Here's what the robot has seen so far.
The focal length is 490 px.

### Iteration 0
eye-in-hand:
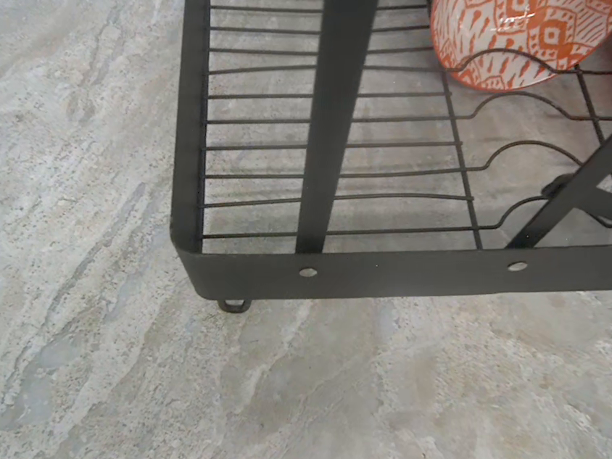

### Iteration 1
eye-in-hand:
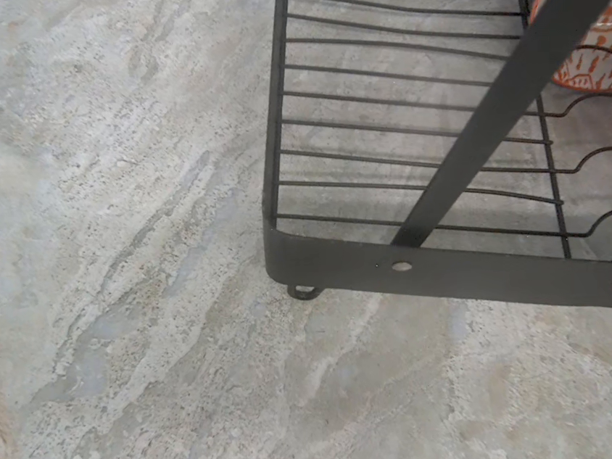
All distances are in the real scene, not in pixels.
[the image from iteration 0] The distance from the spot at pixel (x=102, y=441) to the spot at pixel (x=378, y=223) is 181 millimetres.
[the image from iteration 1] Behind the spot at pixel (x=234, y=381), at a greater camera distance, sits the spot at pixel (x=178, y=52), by 71 millimetres.
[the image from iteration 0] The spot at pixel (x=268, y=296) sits 238 millimetres from the camera.
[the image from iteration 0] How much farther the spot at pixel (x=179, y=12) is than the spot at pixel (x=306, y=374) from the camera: 103 millimetres.
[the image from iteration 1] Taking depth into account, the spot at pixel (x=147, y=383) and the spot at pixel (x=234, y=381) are 40 millimetres apart.
